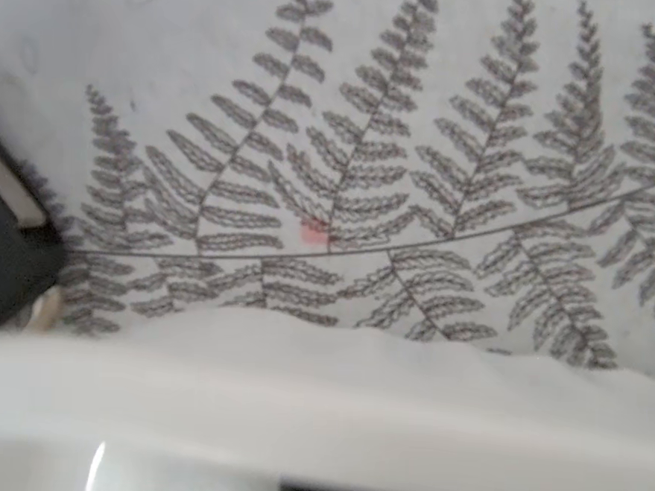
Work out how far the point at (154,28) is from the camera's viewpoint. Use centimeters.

Roughly 9.7 centimeters.

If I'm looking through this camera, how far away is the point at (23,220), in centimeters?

Somewhere near 9.2 centimeters.

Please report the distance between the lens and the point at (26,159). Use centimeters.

10.1 centimeters or so.

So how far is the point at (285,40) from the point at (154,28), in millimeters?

~24 millimeters

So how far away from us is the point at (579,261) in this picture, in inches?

Somewhere near 3.7 inches.

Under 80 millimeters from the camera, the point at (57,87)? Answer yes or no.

No

